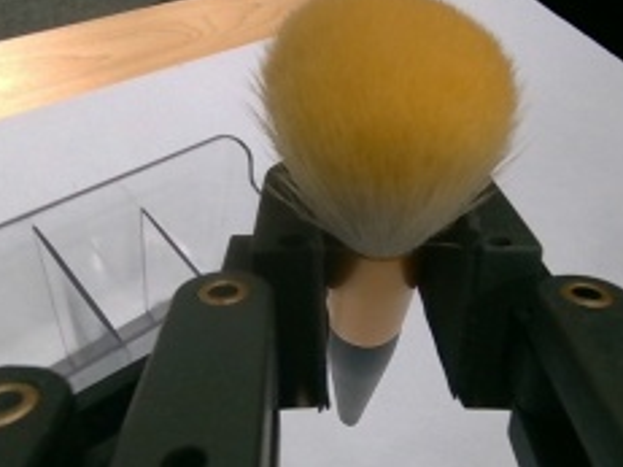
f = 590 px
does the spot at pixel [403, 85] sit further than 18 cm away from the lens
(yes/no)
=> No
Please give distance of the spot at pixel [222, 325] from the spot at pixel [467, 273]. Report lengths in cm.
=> 3.7
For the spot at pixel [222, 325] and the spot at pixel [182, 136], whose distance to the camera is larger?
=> spot at pixel [182, 136]
